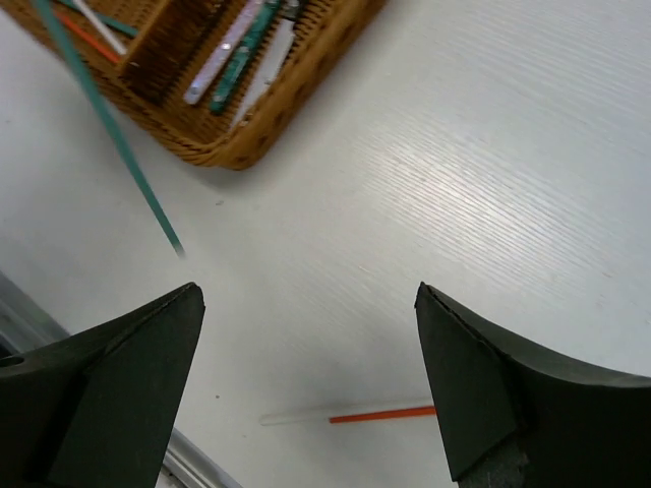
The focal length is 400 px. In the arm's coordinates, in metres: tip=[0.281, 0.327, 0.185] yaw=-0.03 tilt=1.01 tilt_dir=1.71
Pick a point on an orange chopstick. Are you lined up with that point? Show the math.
Orange chopstick: pixel (421, 411)
Going straight down, the gripper lands at: (374, 293)
Error right in the picture ≈ 0.036 m
Error up in the picture ≈ -0.088 m
Picture right, in the arm's axes = (cos(yaw), sin(yaw)) = (cos(-0.03), sin(-0.03)) = (1.000, -0.030)
Picture up, in the arm's axes = (-sin(yaw), cos(yaw)) = (0.030, 1.000)
Move = error right × picture right + error up × picture up = 0.036 × (1.000, -0.030) + (-0.088) × (0.030, 1.000) = (0.033, -0.089) m
New position = tip + move = (0.281, 0.327) + (0.033, -0.089) = (0.314, 0.238) m
Distance to move = √(0.033² + (-0.089)²) = 0.095 m
Lined up (within 0.02 m)? 0.095 ≥ 0.02, so no
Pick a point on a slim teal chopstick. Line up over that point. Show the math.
Slim teal chopstick: pixel (57, 33)
Going straight down, the gripper lands at: (374, 293)
Error right in the picture ≈ -0.260 m
Error up in the picture ≈ 0.217 m
Picture right, in the arm's axes = (cos(yaw), sin(yaw)) = (cos(-0.03), sin(-0.03)) = (1.000, -0.030)
Picture up, in the arm's axes = (-sin(yaw), cos(yaw)) = (0.030, 1.000)
Move = error right × picture right + error up × picture up = -0.260 × (1.000, -0.030) + 0.217 × (0.030, 1.000) = (-0.253, 0.225) m
New position = tip + move = (0.281, 0.327) + (-0.253, 0.225) = (0.028, 0.552) m
Distance to move = √((-0.253)² + 0.225²) = 0.339 m
Lined up already (within 0.02 m)? 0.339 ≥ 0.02, so no
